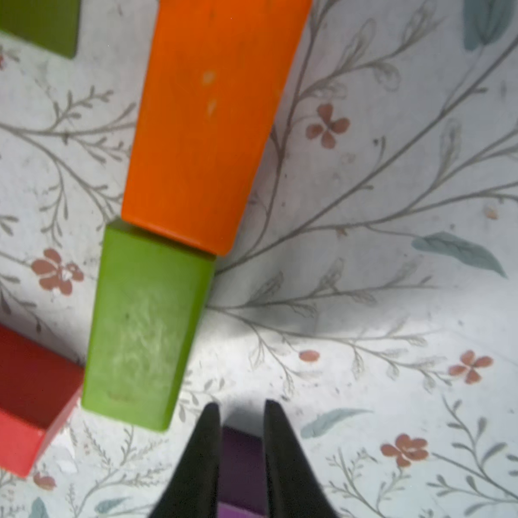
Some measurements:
Prompt: teleop check: sideways distance from claw to the orange block near (222,44)?
Response: Left by 0.6 cm.

Prompt: The long green brick near (44,22): offset from the fingertips, in the hand frame?
Response: Left by 5.2 cm; up by 10.4 cm; forward by 2.7 cm.

Prompt: State the up/down offset of the orange block near (222,44) from the gripper's pointing line in the tool frame.
Response: Up by 9.7 cm.

